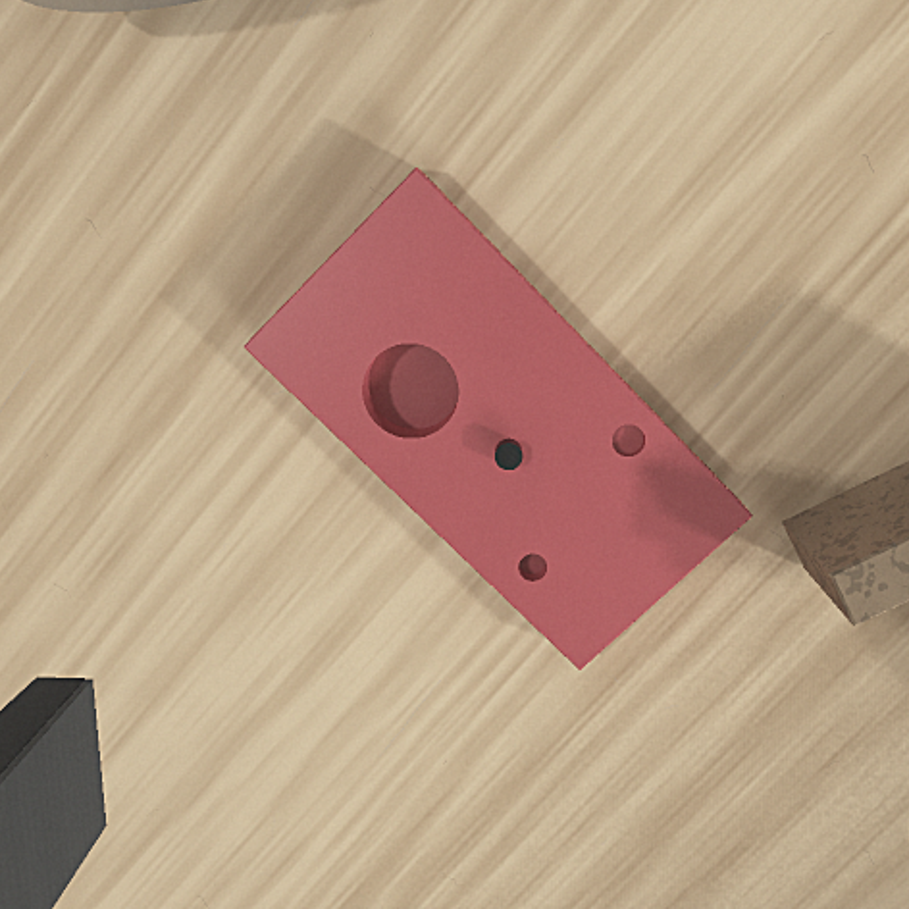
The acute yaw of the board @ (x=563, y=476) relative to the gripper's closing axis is 45°.
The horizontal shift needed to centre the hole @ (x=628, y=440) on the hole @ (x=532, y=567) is 4.8 cm.
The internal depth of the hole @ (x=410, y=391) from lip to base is 1.4 cm.
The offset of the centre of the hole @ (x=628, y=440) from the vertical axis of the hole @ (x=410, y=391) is 6.5 cm.
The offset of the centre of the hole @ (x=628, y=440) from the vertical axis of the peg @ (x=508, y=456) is 3.5 cm.
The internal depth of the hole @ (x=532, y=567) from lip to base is 0.7 cm.
